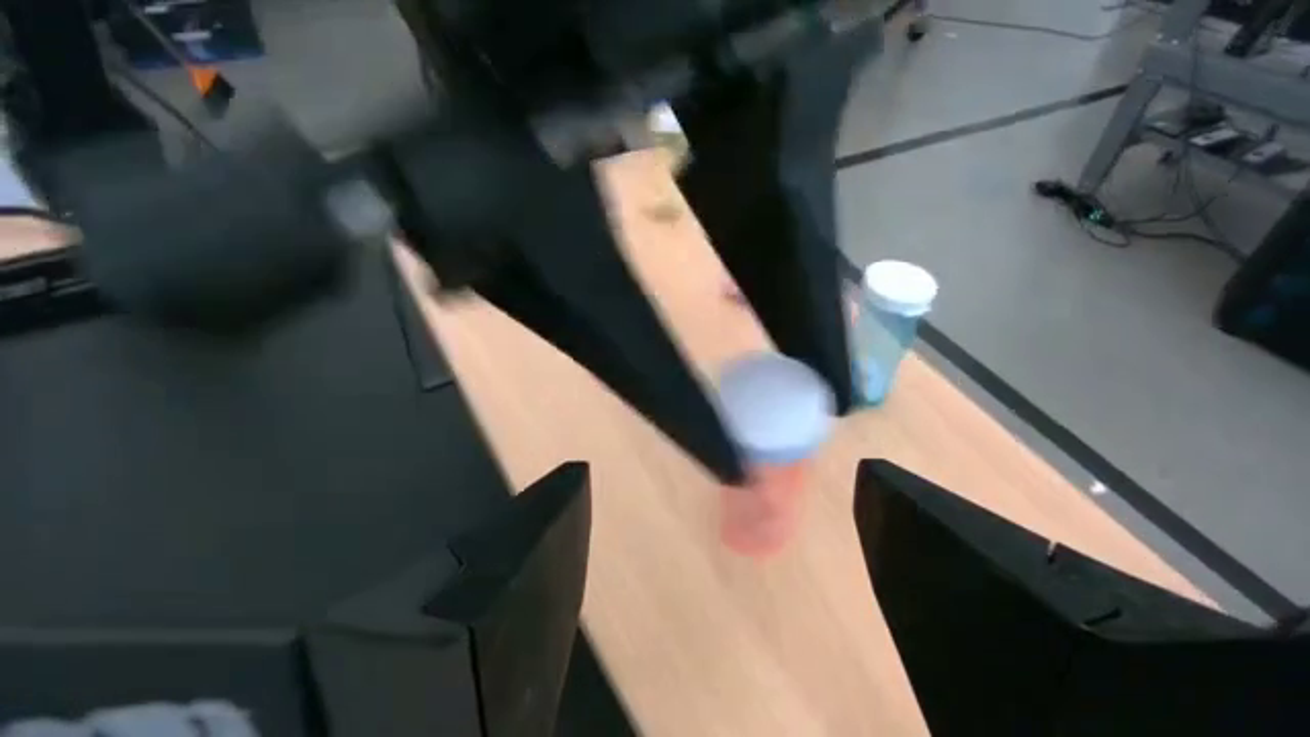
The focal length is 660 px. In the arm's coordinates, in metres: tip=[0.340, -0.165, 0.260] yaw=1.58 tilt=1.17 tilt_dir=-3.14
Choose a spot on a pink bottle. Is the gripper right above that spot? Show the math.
Pink bottle: at (774, 398)
Where the gripper would land: below the image
Offset right in the image ≈ 0.016 m
Offset up in the image ≈ 0.038 m
Image right, in the arm's axes = (cos(yaw), sin(yaw)) = (cos(1.58), sin(1.58)) = (-0.009, 1.000)
Image up, in the arm's axes = (-sin(yaw), cos(yaw)) = (-1.000, -0.009)
Move = offset right · image right + offset up · image up = 0.016 · (-0.009, 1.000) + 0.038 · (-1.000, -0.009) = (-0.038, 0.016) m
Target = tip + move = (0.340, -0.165) + (-0.038, 0.016) = (0.302, -0.149) m
Length of the move = √((-0.038)² + 0.016²) = 0.041 m
Lined up (within 0.02 m)? 0.041 ≥ 0.02, so no
